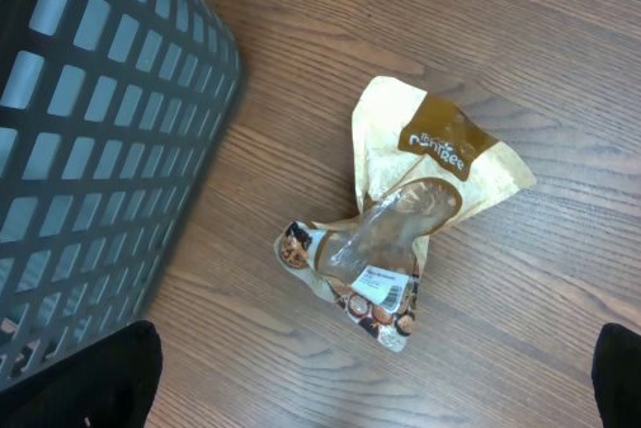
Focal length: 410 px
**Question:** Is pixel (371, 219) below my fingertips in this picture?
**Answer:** no

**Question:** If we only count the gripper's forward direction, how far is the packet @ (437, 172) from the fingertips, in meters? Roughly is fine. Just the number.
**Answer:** 0.23

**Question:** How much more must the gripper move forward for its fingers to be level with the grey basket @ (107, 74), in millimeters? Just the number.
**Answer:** 174

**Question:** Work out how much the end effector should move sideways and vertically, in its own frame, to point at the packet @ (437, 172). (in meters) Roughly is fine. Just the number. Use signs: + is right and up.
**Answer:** [+0.05, -0.05]

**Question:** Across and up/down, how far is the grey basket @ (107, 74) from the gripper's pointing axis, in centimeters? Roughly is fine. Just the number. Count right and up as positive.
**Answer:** [-15, +3]

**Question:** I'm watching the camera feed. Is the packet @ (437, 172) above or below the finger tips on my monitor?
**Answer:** above

